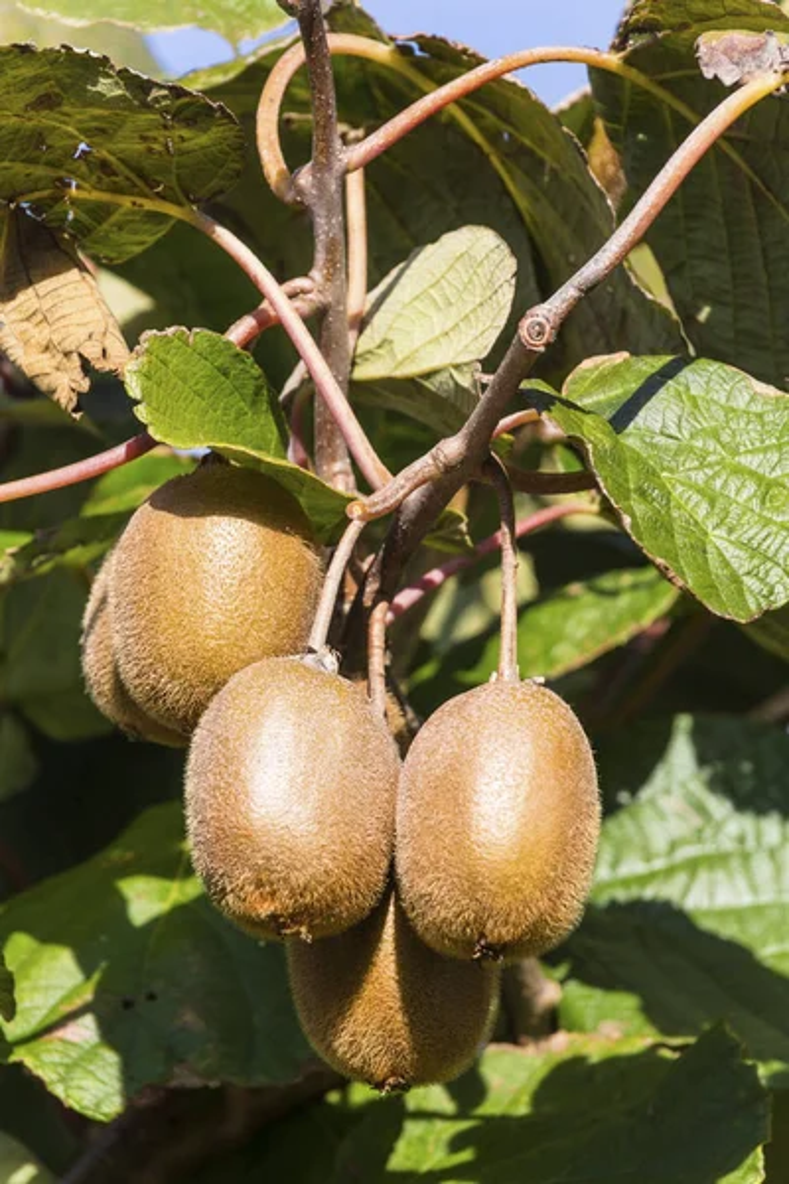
the fuzzy brown kiwi at (x=498, y=823) measured width (cm)	4.8
the fruit stalk at (x=505, y=571) length (cm)	5.7
the fruit stalk at (x=505, y=571) measured width (cm)	0.4
